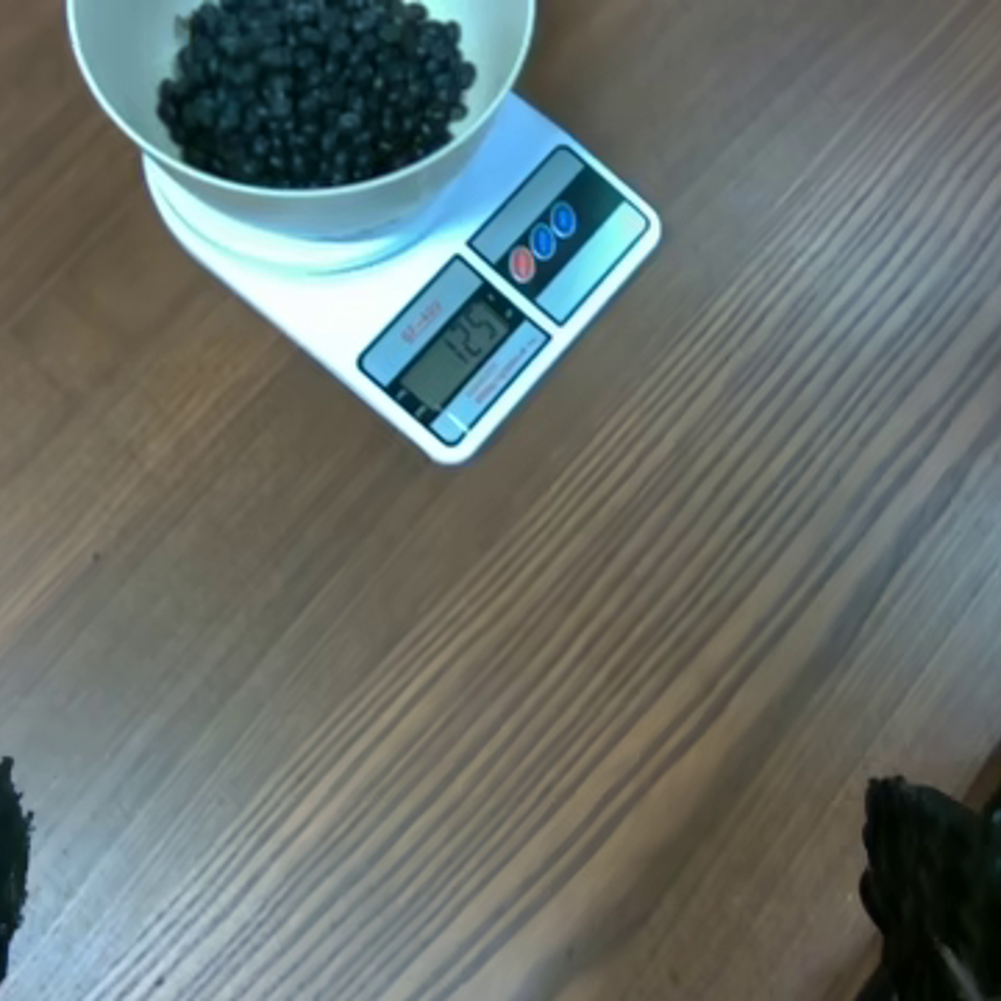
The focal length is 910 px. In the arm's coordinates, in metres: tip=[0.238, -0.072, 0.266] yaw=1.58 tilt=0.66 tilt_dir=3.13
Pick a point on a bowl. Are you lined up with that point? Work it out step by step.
Bowl: at (360, 207)
Spot straight below the gripper: (450, 725)
Gap right in the picture ≈ -0.033 m
Gap up in the picture ≈ 0.182 m
Picture right, in the arm's axes = (cos(yaw), sin(yaw)) = (cos(1.58), sin(1.58)) = (-0.009, 1.000)
Picture up, in the arm's axes = (-sin(yaw), cos(yaw)) = (-1.000, -0.009)
Move = gap right × picture right + gap up × picture up = -0.033 × (-0.009, 1.000) + 0.182 × (-1.000, -0.009) = (-0.182, -0.035) m
New position = tip + move = (0.238, -0.072) + (-0.182, -0.035) = (0.056, -0.107) m
Distance to move = √((-0.182)² + (-0.035)²) = 0.185 m
Lined up (within 0.02 m)? 0.185 ≥ 0.02, so no
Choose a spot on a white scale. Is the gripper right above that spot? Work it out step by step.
White scale: at (440, 310)
Spot straight below the gripper: (450, 725)
Gap right in the picture ≈ -0.005 m
Gap up in the picture ≈ 0.172 m
Picture right, in the arm's axes = (cos(yaw), sin(yaw)) = (cos(1.58), sin(1.58)) = (-0.009, 1.000)
Picture up, in the arm's axes = (-sin(yaw), cos(yaw)) = (-1.000, -0.009)
Move = gap right × picture right + gap up × picture up = -0.005 × (-0.009, 1.000) + 0.172 × (-1.000, -0.009) = (-0.172, -0.007) m
New position = tip + move = (0.238, -0.072) + (-0.172, -0.007) = (0.066, -0.079) m
Distance to move = √((-0.172)² + (-0.007)²) = 0.172 m
Lined up (within 0.02 m)? 0.172 ≥ 0.02, so no
